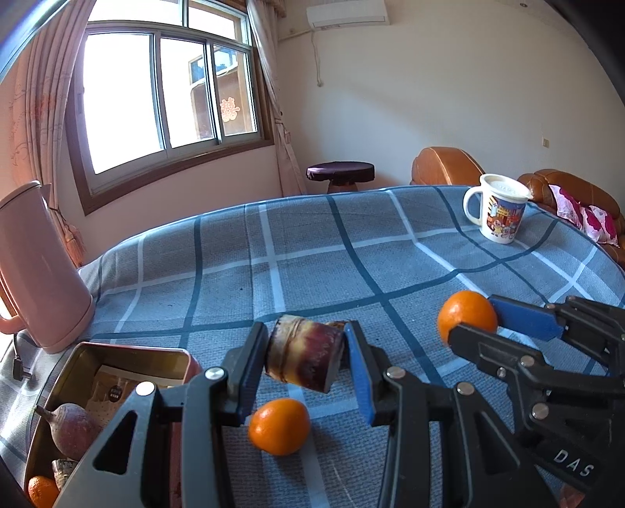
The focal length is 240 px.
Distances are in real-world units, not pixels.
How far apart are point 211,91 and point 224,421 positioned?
1.940m

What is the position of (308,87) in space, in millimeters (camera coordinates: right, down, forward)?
(33, -1839, 1937)

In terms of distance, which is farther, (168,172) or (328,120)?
(328,120)

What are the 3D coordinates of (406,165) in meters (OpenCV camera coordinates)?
(1.021, -1.035, 2.108)

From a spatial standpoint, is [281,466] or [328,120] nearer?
[281,466]

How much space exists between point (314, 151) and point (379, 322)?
2469 mm

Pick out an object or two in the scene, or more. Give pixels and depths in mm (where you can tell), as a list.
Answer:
- open red tin [129, 362]: 158 mm
- pink kettle [39, 270]
- purple fruit [72, 430]
- loose orange [279, 426]: 111 mm
- lidded cartoon mug [500, 209]: 273 mm

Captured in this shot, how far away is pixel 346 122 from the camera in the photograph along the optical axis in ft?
6.761

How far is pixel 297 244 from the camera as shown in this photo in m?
0.324

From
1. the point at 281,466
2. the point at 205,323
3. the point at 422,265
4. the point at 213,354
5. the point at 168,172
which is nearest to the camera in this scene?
the point at 281,466

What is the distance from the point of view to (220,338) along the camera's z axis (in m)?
0.212

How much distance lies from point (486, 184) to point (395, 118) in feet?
7.064

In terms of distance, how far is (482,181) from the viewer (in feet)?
0.956

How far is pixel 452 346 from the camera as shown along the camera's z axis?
0.102 metres

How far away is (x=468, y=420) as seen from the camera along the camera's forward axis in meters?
0.048

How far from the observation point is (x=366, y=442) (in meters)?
0.119

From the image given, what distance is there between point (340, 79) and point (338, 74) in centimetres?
6.5

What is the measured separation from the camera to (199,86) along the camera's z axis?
122.8 cm
